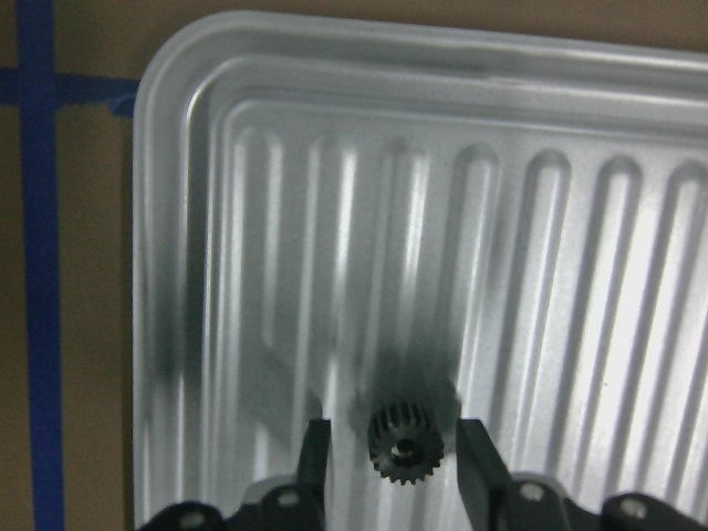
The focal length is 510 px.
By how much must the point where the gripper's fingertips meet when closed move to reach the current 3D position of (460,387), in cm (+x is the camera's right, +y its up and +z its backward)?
(2.0, 2.0, 0.1)

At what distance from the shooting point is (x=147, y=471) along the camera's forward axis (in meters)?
0.160

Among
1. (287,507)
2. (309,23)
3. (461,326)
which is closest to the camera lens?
(287,507)

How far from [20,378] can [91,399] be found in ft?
0.073

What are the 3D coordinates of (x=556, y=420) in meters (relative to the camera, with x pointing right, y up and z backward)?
(0.063, -0.049, -0.162)

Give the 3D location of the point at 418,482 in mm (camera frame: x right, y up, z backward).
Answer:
(20, -70, -165)

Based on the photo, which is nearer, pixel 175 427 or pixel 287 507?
pixel 287 507

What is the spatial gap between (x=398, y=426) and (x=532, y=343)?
0.048 metres

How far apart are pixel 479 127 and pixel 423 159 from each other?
18mm

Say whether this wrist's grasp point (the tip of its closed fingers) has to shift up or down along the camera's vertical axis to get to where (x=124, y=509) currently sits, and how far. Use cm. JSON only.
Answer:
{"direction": "down", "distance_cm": 2.2}

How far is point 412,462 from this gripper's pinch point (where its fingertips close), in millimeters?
10

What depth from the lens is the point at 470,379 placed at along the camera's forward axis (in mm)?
158

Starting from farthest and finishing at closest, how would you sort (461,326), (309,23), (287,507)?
1. (461,326)
2. (309,23)
3. (287,507)

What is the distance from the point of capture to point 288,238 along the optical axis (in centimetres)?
14.8

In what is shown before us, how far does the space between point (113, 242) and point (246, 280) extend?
40 mm

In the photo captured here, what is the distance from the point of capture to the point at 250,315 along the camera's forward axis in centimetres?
15.3

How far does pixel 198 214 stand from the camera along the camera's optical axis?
0.478 feet

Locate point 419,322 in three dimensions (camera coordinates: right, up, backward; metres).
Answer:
(0.019, -0.017, -0.154)

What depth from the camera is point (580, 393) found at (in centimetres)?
16.0

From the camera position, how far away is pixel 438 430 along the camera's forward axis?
16.1cm

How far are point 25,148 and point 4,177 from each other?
1.1cm

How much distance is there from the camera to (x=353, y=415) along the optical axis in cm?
16.0

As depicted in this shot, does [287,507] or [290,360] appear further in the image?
[290,360]

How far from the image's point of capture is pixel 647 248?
0.151 meters

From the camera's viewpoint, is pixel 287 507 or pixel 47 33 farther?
pixel 47 33

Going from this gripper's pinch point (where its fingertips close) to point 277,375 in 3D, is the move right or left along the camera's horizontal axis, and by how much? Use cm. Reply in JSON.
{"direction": "left", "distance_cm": 3.6}
